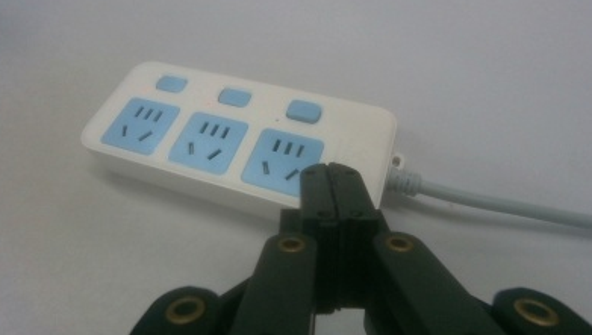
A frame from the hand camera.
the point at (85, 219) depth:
187 millimetres
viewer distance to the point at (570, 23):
250 millimetres
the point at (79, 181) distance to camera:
200 millimetres
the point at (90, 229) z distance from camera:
184 millimetres
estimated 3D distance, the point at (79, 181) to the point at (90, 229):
35 millimetres
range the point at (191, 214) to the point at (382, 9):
218 millimetres
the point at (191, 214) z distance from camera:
185 millimetres
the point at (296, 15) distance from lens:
269 millimetres
